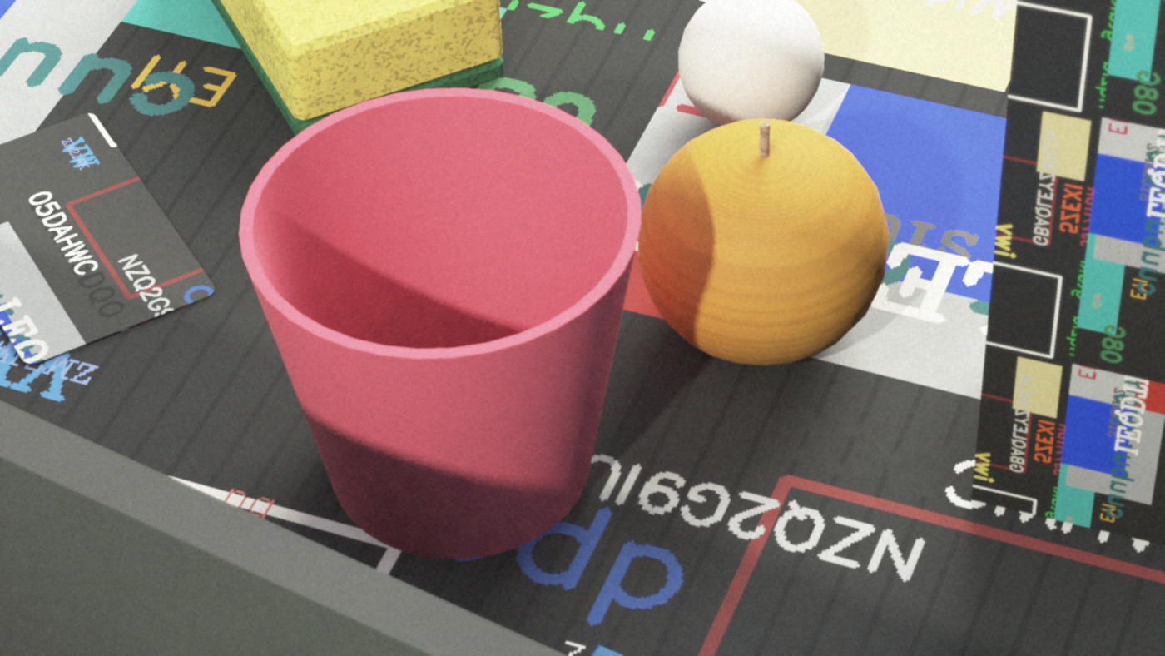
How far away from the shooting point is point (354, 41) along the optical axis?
0.815 meters

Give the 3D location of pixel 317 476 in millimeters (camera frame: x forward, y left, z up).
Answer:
(740, 65, -37)

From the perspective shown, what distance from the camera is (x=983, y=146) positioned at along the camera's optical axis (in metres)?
0.822

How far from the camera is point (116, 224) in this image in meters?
0.808

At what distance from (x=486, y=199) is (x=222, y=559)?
0.625 feet

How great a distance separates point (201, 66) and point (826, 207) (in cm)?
21.6

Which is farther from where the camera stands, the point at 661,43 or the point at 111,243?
the point at 661,43

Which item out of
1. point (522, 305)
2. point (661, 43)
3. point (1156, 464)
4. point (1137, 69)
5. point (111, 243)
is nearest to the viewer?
point (1137, 69)

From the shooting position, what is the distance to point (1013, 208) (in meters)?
0.660

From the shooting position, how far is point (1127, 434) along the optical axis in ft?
2.278

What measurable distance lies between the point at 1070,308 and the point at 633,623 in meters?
0.126

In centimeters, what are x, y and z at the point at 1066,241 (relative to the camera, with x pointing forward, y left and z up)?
(66.1, -10.7, 1.9)

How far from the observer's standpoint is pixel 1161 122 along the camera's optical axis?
2.065 ft

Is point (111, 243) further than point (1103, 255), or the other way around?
point (111, 243)

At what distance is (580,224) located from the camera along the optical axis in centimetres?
71.8

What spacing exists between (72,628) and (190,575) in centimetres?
5.1

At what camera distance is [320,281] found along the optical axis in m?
0.724
